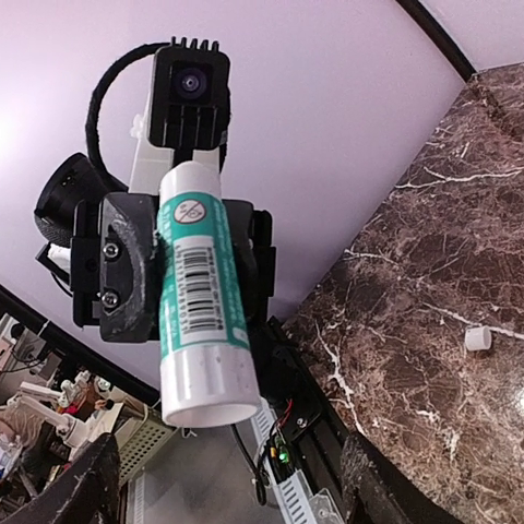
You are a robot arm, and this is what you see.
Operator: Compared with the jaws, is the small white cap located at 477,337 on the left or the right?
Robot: Should be right.
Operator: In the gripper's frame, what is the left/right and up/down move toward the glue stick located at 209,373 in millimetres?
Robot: Roughly 5 millimeters to the left and 31 millimeters up.
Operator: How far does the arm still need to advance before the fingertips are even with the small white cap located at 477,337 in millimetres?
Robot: Close to 192 millimeters.
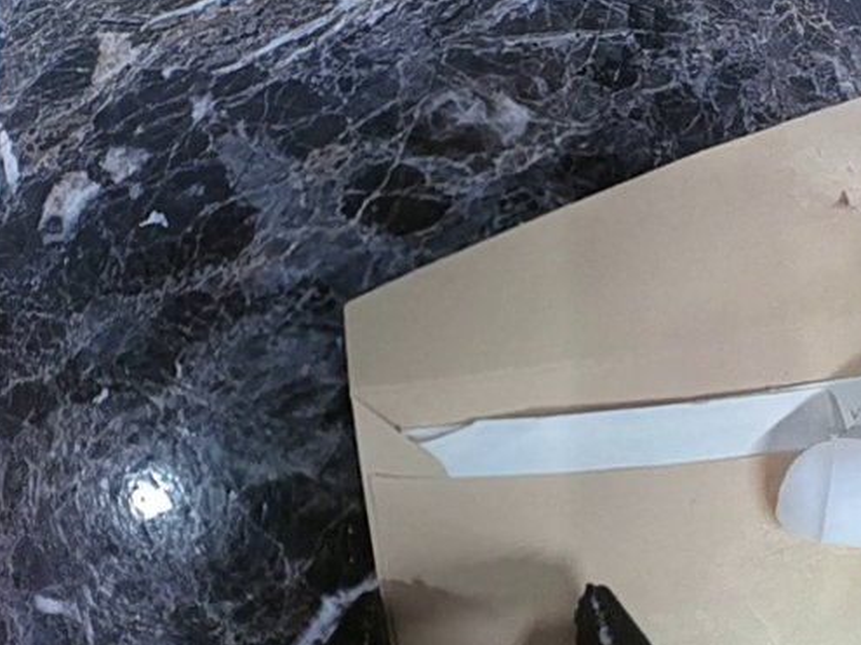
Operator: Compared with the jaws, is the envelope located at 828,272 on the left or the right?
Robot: Should be right.
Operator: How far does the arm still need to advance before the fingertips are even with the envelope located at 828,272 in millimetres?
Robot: Close to 43 millimeters.
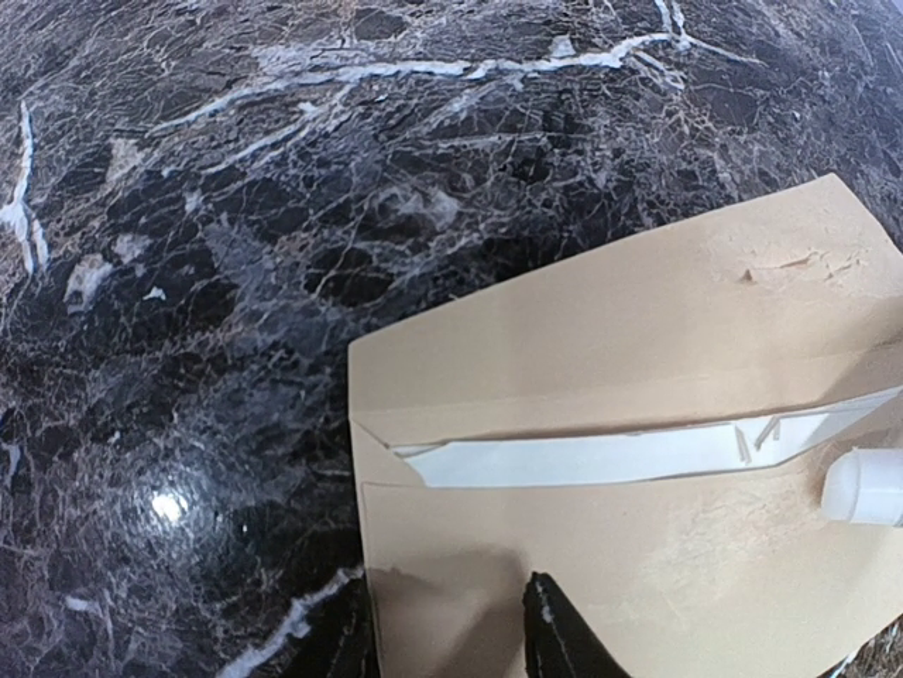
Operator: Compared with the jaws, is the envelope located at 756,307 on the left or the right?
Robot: Should be right.
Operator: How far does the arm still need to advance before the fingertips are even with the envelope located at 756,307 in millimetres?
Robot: Close to 43 millimeters.
